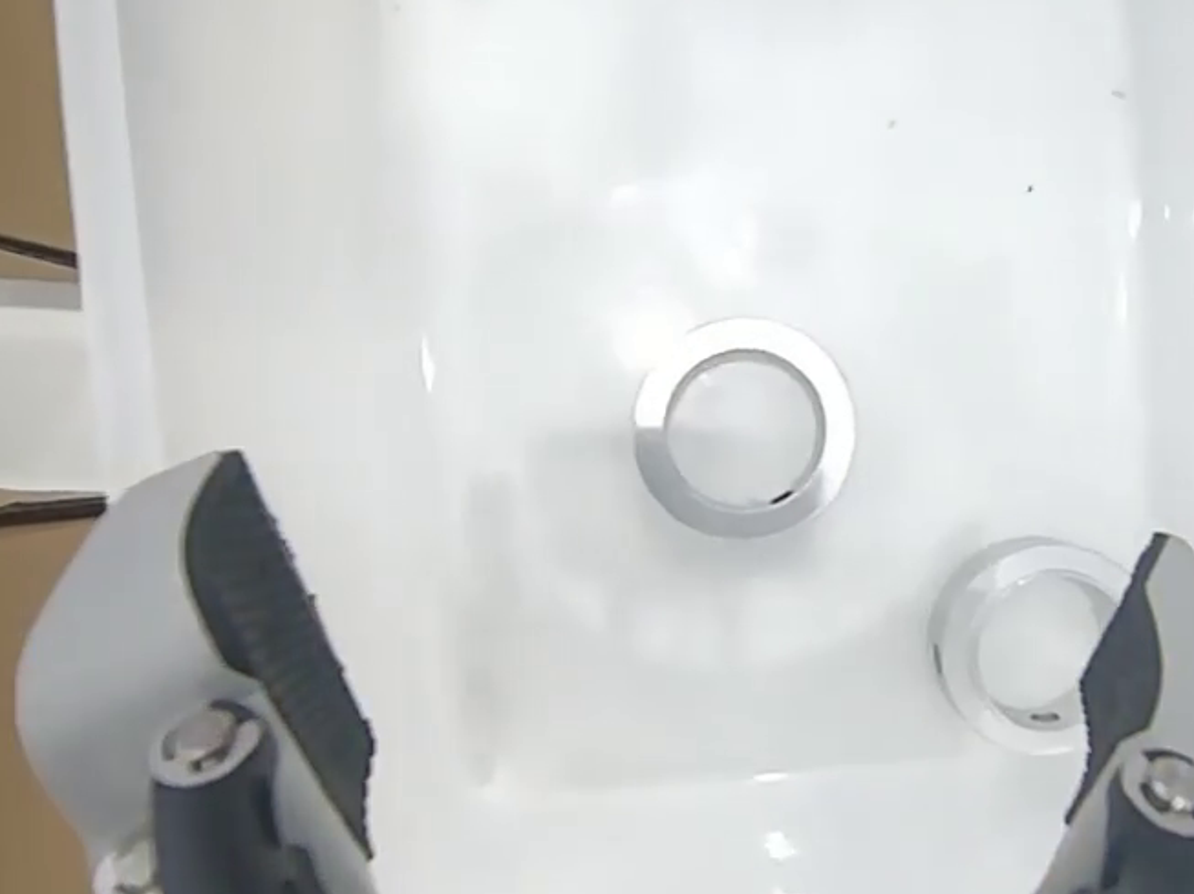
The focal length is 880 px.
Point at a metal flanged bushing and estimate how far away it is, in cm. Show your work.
Location: (809, 419)
Edge pixels: (636, 434), (853, 423)
Size in pixels = sqrt((853 - 636)^2 + (434 - 423)^2) = 217 px
Actual size ≈ 5.0 cm
Depth = focal length * actual size / size in pixels = 880 * 5.0 / 217 = 20.3 cm
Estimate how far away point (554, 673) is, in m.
0.213
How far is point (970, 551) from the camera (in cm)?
21.1
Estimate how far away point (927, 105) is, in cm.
20.3
